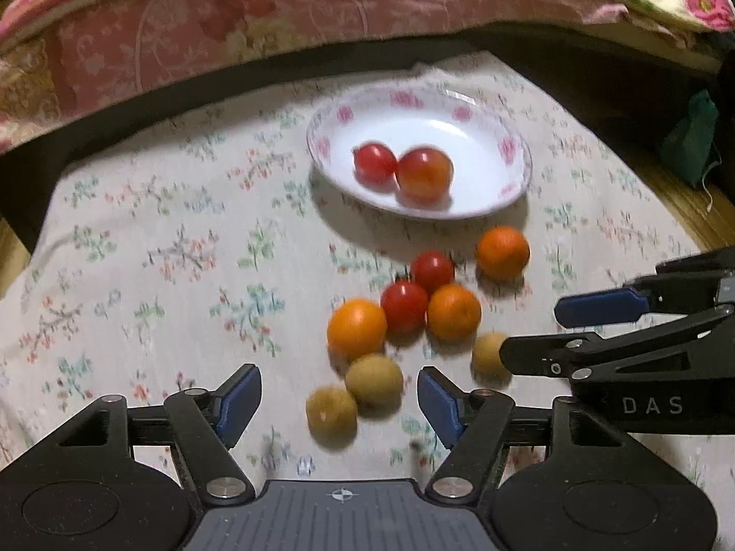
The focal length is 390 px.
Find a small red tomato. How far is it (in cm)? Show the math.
Position in the image: (374, 162)
Opposite edges: (373, 142), (377, 191)
Size in the image = sqrt((377 - 373)^2 + (191 - 142)^2) = 49 px
Actual size ≈ 3.7 cm
Distance = focal length * actual size / size in the image = 390 * 3.7 / 49 = 29.4 cm
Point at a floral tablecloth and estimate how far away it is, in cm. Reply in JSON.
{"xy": [163, 256], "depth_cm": 25.5}
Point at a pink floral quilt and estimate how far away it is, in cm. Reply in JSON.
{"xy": [240, 25], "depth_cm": 30.9}
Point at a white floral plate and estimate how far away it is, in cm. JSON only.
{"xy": [508, 143], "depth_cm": 29.5}
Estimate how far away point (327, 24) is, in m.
0.34
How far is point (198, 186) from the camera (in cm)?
29.6
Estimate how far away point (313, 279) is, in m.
0.25
